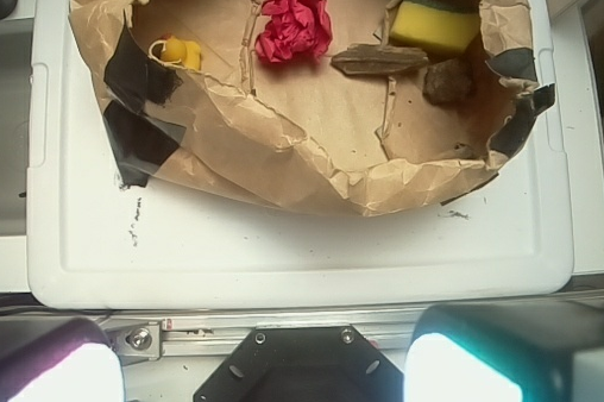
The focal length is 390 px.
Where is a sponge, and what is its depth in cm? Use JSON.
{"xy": [434, 27], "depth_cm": 26.6}
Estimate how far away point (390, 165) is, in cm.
18.2
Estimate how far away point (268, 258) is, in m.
0.29
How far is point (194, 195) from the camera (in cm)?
29.2
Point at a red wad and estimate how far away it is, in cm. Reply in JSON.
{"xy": [291, 22], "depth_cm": 26.8}
